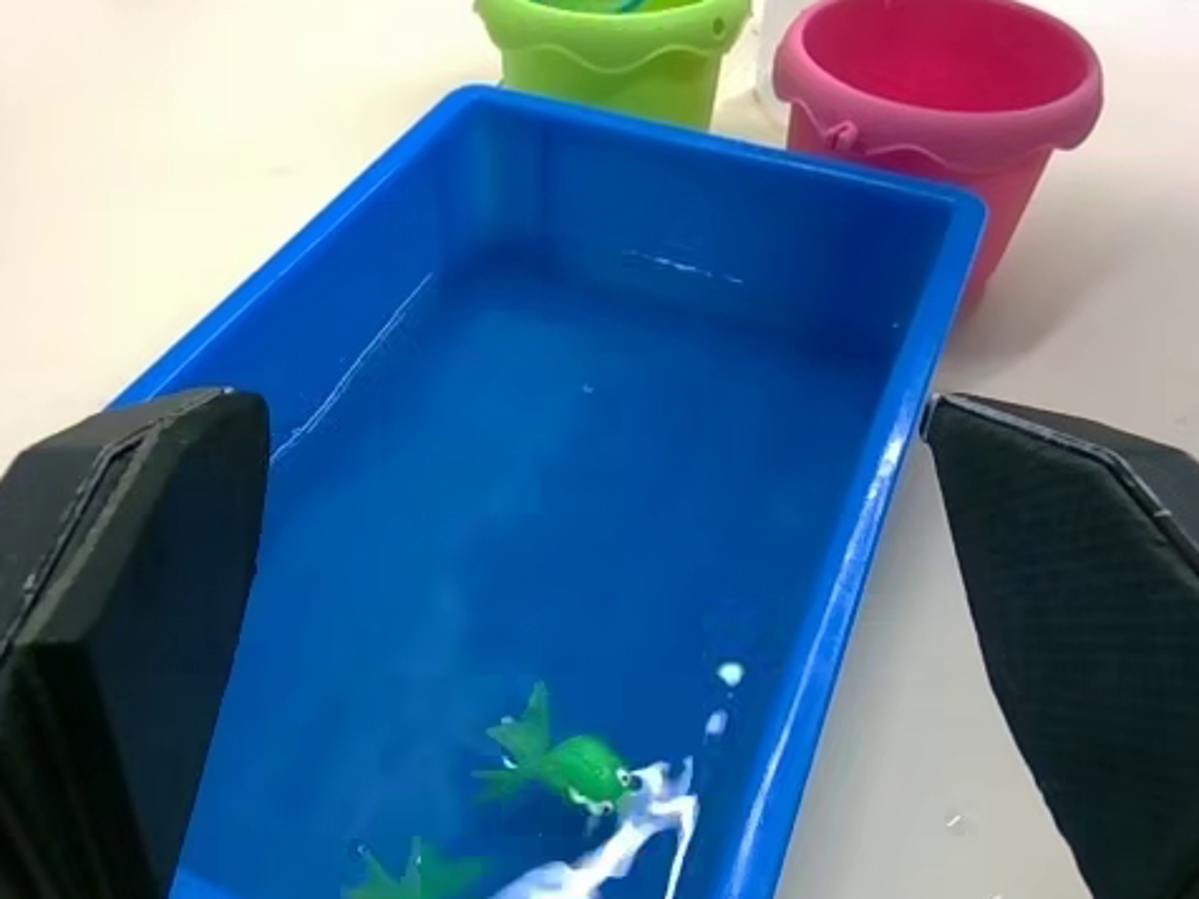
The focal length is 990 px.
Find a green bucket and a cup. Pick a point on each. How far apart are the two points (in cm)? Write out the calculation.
Green bucket: pixel (651, 59), depth ≈ 38.6 cm
Cup: pixel (953, 84), depth ≈ 40.7 cm
Gap in the image plane ≈ 12.9 cm
Depth gap = 40.7 - 38.6 = 2.1 cm
Total distance = √(gap in the image plane² + depth gap²) = √(12.9² + 2.1²) = 13.1 cm
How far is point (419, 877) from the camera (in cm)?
22.6
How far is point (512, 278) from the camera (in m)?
0.398
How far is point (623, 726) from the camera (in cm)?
25.2
